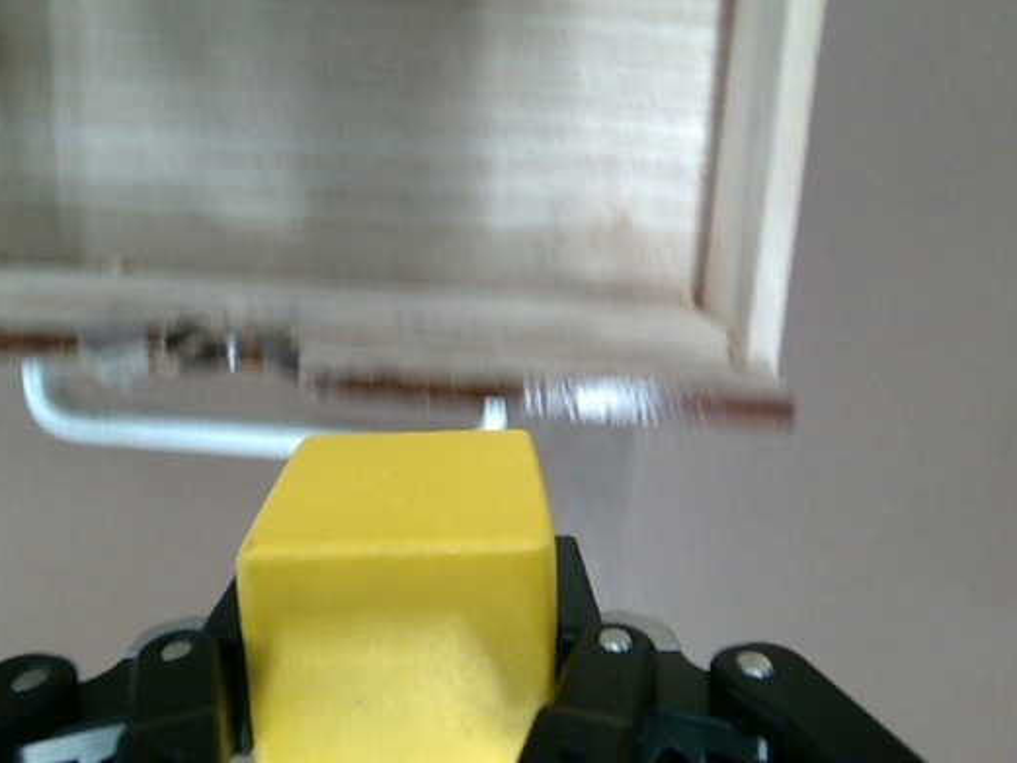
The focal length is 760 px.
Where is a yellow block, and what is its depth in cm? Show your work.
Pixel: (397, 566)
Edges: (239, 597), (555, 597)
Span in the image = 555 - 239 = 316 px
Physical span ≈ 5.0 cm
Distance = focal length * physical span / span in the image = 760 * 5.0 / 316 = 12.0 cm
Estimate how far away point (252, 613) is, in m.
0.120
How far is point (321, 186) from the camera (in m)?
0.270
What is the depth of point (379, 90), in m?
0.264
